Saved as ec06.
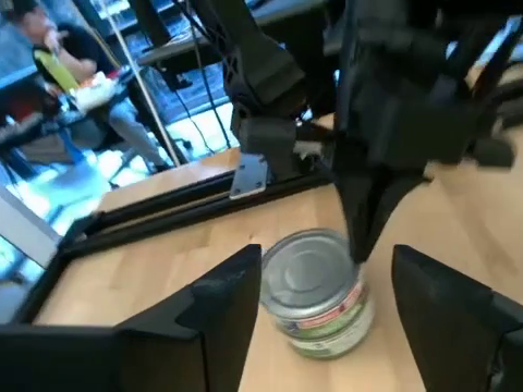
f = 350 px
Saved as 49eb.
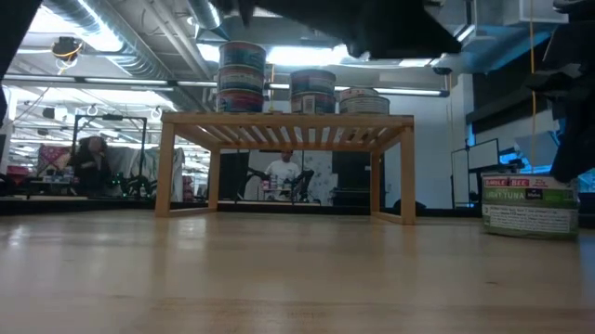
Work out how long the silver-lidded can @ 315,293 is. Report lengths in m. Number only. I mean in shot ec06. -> 0.103
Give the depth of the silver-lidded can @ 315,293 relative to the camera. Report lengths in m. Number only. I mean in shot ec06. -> 0.252
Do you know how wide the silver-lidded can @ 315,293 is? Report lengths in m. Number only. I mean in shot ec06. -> 0.072
